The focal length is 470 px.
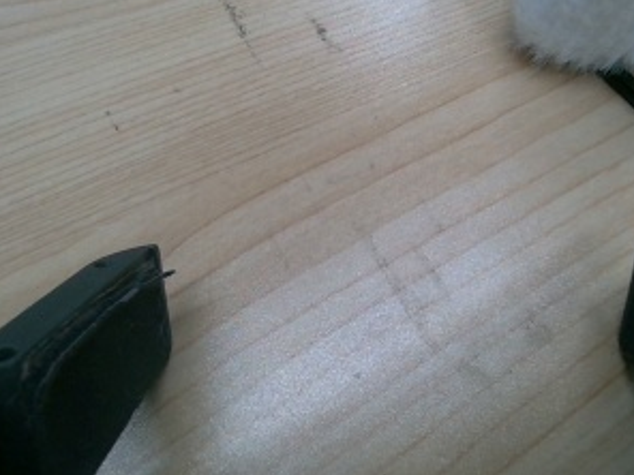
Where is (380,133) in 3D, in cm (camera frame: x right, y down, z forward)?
(1.6, -2.7, 11.8)

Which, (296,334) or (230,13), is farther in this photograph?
(230,13)

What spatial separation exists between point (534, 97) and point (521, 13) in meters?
0.02

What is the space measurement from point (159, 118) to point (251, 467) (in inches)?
3.47

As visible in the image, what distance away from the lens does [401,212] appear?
4.26 inches

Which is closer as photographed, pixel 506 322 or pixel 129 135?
pixel 506 322

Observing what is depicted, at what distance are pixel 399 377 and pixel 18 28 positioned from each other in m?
0.15

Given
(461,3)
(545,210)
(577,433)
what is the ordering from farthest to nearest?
(461,3) → (545,210) → (577,433)

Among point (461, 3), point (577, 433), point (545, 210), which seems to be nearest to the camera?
point (577, 433)

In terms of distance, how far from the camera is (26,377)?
0.05 m

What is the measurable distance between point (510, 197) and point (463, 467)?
60 millimetres

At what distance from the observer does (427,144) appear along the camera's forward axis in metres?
0.12

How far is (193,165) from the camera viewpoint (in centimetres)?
11.7

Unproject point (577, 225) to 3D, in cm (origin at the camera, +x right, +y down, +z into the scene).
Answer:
(6.0, -0.3, 10.4)

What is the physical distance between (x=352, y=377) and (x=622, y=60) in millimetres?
106

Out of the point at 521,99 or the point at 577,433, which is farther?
the point at 521,99

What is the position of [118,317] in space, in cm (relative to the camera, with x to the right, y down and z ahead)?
(-2.9, 1.2, 7.1)

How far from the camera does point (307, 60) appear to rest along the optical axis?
0.429ft

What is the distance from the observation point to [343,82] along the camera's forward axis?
127 millimetres

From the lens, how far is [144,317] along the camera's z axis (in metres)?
0.08

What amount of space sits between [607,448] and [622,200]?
0.185 feet

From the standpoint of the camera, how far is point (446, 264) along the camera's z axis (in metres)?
0.10

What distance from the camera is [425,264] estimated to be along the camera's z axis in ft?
0.34
